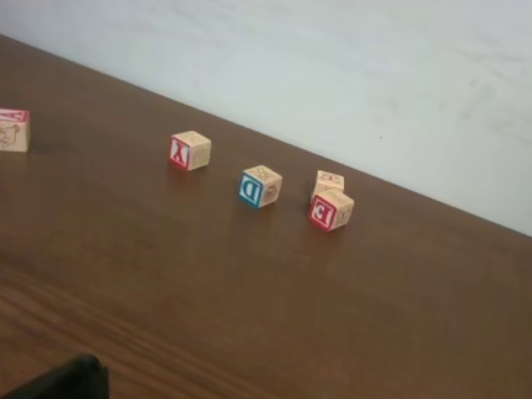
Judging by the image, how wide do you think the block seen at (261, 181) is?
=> Just about 0.04 metres.
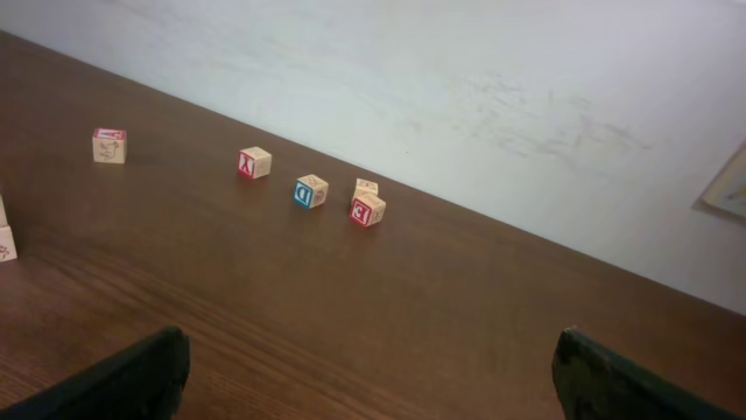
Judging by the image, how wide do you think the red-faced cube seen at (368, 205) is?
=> Just about 0.04 metres.
